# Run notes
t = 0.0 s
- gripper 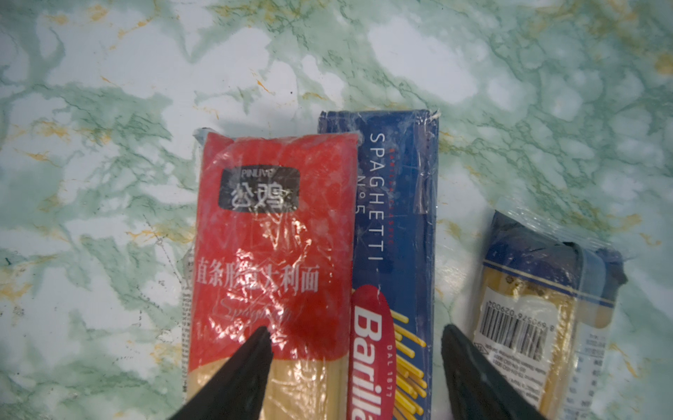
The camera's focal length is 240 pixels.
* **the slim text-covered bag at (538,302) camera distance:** 132 mm.
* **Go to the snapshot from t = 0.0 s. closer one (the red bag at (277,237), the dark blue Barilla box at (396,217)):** The red bag.
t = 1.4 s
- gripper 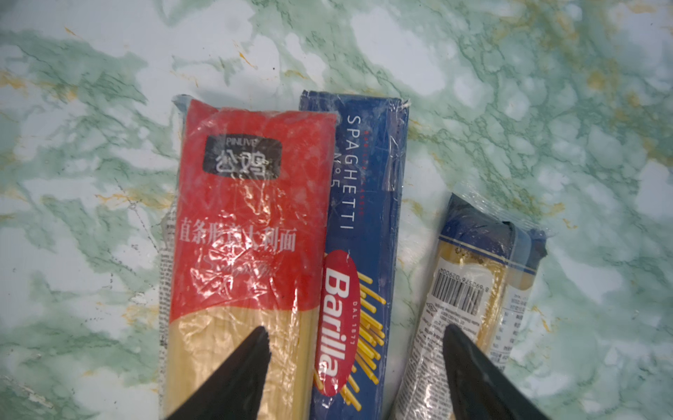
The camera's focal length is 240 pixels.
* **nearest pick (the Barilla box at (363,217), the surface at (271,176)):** The surface at (271,176).
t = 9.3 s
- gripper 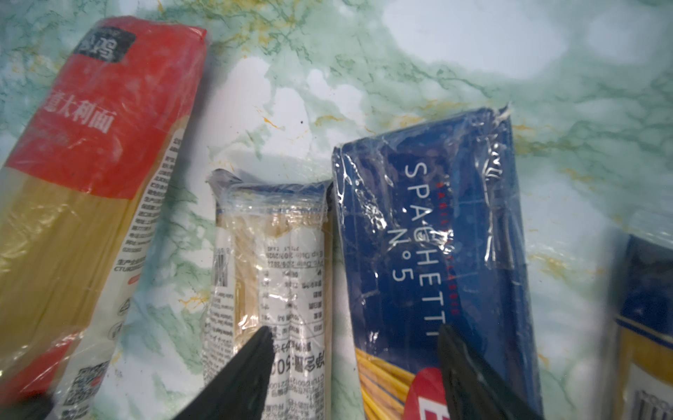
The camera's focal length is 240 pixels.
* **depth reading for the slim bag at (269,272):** 121 mm.
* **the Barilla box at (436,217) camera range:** 92 mm.
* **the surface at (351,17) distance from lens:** 132 mm.
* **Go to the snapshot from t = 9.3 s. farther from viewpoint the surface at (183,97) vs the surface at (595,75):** The surface at (183,97).
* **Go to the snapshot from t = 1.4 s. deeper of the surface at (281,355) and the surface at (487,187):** The surface at (487,187).
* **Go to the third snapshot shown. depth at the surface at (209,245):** 171 mm.
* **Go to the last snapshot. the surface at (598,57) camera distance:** 102 mm.
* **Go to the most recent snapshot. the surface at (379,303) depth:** 100 mm.
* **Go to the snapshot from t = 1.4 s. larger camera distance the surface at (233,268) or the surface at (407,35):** The surface at (407,35).
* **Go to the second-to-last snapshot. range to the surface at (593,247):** 196 mm.
